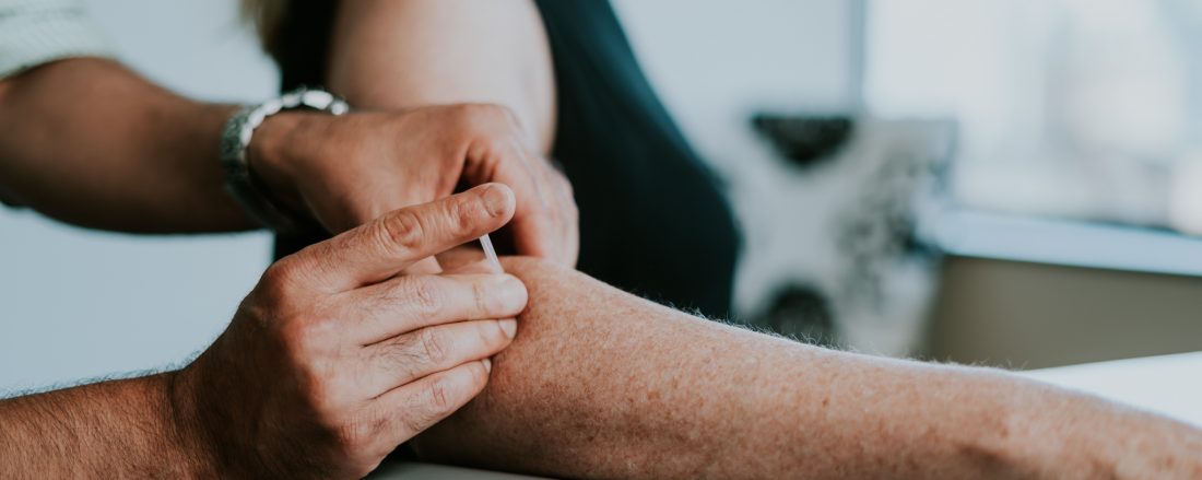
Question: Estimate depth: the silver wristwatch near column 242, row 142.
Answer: About 57cm.

